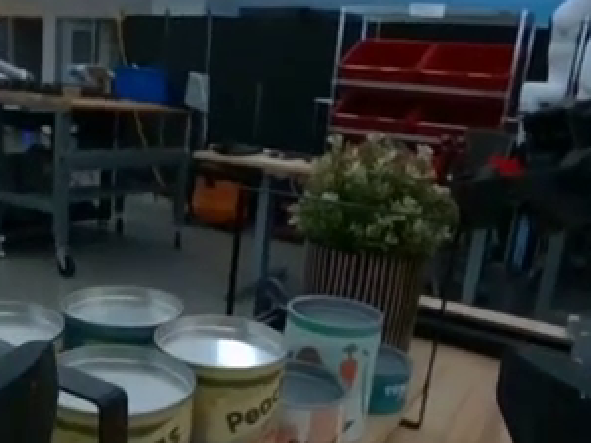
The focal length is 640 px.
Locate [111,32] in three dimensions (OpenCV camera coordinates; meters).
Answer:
(-1.378, -1.398, 4.754)

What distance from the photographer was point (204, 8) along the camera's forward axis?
4752 millimetres

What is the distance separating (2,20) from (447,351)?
495.6 cm

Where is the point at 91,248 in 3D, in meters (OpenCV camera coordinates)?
(-1.264, 0.166, 3.857)

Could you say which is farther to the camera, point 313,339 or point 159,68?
point 159,68

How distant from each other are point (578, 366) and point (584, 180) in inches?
19.05

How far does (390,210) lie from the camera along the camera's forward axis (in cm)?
65.4

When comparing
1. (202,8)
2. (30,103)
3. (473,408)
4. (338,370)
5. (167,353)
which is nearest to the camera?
(167,353)

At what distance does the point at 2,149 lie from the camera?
3675 mm

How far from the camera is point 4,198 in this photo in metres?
3.546

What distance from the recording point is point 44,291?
3.073 m

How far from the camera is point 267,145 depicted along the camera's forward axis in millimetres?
4207

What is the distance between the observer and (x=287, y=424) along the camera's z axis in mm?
350

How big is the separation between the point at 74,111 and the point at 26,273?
1005 millimetres

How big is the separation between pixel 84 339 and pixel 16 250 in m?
3.692

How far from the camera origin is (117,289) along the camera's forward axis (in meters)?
0.371

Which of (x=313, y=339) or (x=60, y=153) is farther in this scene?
(x=60, y=153)

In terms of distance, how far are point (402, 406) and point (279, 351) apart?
0.206m

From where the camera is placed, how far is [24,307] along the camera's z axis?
325 mm

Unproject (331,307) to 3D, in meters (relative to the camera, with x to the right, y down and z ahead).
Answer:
(0.024, 0.061, 0.455)

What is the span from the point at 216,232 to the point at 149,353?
4.324m

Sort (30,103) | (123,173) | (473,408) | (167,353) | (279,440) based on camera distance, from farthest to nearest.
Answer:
(123,173) → (30,103) → (473,408) → (279,440) → (167,353)
